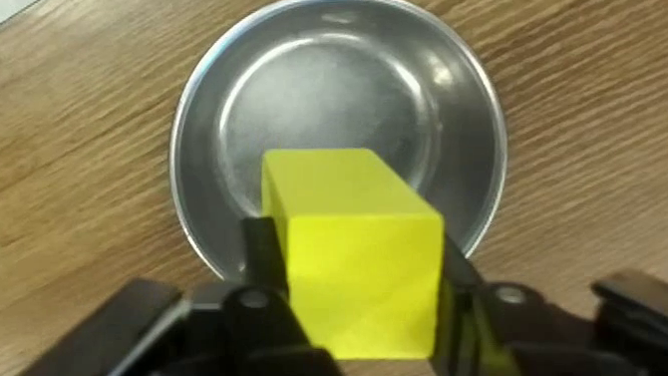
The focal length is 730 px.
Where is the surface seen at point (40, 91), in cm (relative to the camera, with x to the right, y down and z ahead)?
(-12.2, -4.1, 29.1)

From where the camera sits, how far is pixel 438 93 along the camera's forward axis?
294 millimetres

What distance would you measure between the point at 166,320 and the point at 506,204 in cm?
23.1

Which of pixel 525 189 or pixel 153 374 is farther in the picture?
pixel 525 189

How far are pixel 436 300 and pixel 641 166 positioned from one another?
20.6 cm

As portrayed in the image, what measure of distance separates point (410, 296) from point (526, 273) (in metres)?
0.195

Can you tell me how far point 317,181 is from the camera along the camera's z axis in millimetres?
171

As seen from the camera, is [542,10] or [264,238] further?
[542,10]

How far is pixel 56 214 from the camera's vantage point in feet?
0.995

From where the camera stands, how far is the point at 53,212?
0.303 meters

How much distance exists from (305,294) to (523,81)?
0.640 feet

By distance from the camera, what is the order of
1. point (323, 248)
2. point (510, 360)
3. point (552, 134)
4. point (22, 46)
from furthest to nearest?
1. point (552, 134)
2. point (22, 46)
3. point (323, 248)
4. point (510, 360)

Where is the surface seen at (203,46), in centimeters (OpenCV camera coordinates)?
(-5.3, -5.8, 29.3)

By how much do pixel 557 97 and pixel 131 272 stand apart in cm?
19.2

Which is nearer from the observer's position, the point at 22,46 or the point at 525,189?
the point at 22,46

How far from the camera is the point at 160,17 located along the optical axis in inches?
11.38

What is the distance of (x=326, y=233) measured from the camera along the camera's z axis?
0.144 meters

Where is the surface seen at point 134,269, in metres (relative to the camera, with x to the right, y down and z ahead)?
(-0.088, 0.036, 0.312)

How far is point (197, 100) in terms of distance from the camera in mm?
259

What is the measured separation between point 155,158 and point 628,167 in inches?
7.72

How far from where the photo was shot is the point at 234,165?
0.303m

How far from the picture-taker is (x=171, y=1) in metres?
0.288

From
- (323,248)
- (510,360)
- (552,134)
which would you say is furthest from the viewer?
(552,134)
